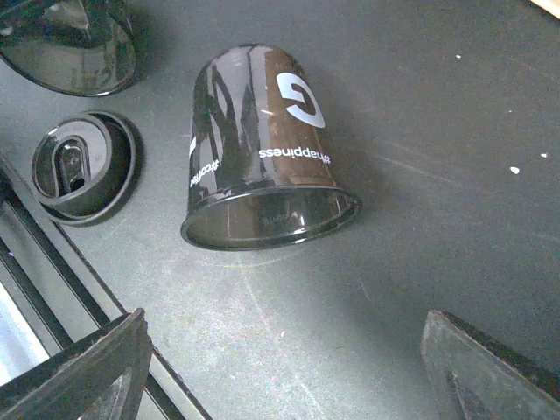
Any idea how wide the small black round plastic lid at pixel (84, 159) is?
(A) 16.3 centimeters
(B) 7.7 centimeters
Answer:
(B) 7.7 centimeters
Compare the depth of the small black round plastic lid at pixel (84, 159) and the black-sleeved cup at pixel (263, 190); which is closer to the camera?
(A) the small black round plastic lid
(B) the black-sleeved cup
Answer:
(B) the black-sleeved cup
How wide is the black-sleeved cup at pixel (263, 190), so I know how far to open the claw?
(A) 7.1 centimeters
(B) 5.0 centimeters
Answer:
(A) 7.1 centimeters
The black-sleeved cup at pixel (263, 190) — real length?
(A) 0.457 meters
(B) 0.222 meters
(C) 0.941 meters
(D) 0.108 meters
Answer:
(D) 0.108 meters
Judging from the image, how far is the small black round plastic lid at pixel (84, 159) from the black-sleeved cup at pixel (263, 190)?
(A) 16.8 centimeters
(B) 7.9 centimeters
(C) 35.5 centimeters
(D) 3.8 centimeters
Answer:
(A) 16.8 centimeters
